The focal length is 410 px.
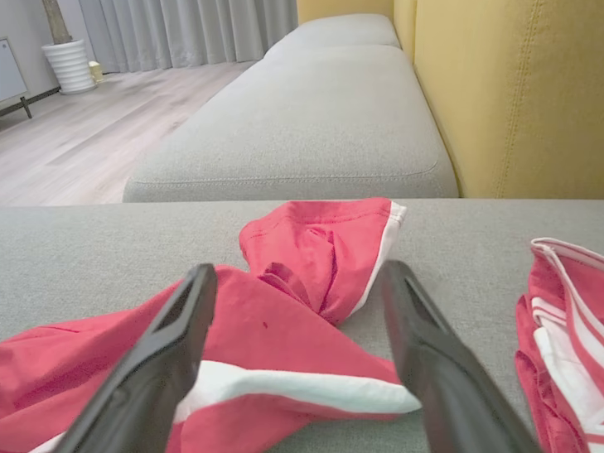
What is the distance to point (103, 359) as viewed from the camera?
222mm

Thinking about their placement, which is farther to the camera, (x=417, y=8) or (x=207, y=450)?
(x=417, y=8)

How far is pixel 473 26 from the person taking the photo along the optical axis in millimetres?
627

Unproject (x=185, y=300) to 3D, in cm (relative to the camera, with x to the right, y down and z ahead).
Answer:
(-2.8, 1.8, 9.6)

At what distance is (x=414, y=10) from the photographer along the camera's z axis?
4.760ft

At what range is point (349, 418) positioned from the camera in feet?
0.723

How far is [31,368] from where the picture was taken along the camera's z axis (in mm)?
223

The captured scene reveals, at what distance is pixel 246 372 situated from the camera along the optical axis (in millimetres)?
194

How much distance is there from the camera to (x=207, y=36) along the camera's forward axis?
12.022 ft

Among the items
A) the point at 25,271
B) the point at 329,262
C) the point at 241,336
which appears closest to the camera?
the point at 241,336

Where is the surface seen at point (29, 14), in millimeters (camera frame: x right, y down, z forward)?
(-2031, -1583, 2997)

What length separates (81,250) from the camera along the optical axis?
1.345ft

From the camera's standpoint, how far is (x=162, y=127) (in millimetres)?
2167

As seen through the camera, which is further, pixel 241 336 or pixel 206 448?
pixel 241 336

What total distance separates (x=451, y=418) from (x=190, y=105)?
2678 mm

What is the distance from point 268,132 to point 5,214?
416 millimetres

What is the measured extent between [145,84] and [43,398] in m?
3.476

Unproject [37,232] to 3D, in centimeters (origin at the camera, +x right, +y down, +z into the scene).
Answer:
(-31.0, 0.7, 46.9)

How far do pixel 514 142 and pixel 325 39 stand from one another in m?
1.381

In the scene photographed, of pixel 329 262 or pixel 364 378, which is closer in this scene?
pixel 364 378

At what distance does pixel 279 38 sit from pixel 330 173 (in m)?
3.376

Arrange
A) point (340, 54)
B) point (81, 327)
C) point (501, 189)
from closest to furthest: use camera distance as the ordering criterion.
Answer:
point (81, 327) → point (501, 189) → point (340, 54)

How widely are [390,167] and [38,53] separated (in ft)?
11.518
